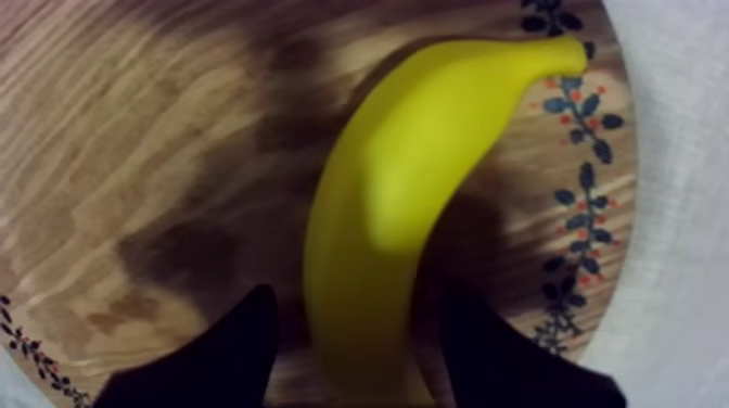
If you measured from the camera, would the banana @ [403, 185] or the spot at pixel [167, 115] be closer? The banana @ [403, 185]
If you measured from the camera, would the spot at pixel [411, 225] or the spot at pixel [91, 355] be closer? The spot at pixel [411, 225]
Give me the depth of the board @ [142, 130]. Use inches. 4.9 in
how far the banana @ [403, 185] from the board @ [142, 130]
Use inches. 3.6 in
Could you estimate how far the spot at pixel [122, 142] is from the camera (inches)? 5.0 in
